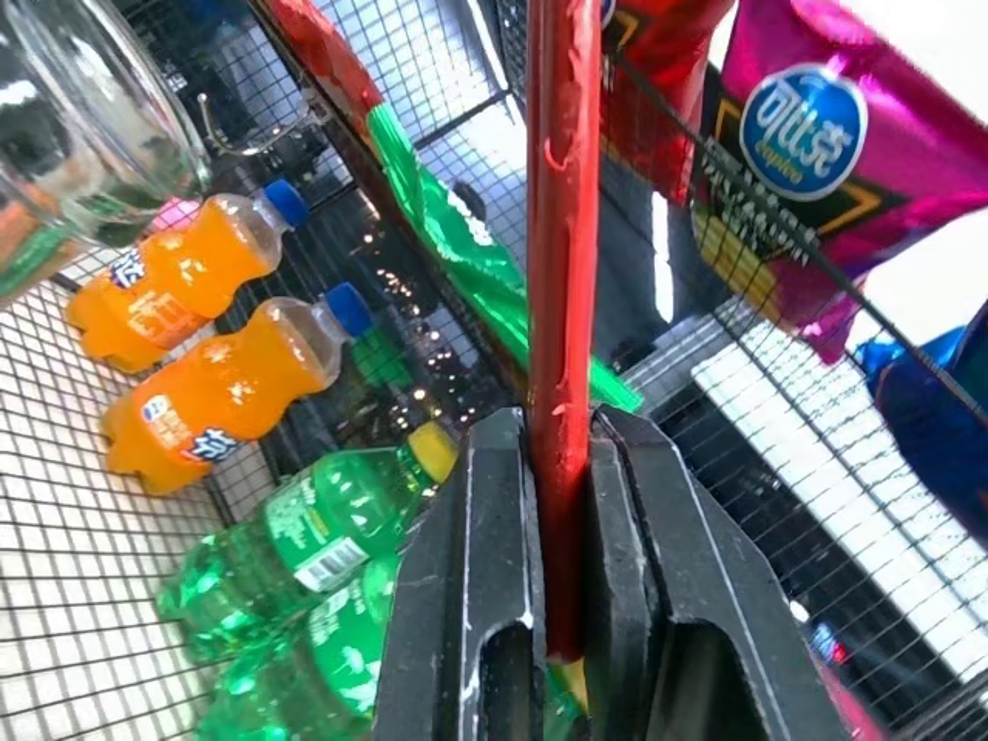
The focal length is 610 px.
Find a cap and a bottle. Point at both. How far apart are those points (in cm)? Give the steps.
Cap: pixel (434, 448), depth ≈ 30.0 cm
Bottle: pixel (176, 281), depth ≈ 36.7 cm
Gap in the image plane ≈ 18.7 cm
Depth gap = 36.7 − 30.0 = 6.7 cm
Total distance = √(gap in the image plane² + depth gap²) = √(18.7² + 6.7²) = 19.9 cm
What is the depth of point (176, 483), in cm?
33.8
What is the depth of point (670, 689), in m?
0.061
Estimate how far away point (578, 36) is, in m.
0.062
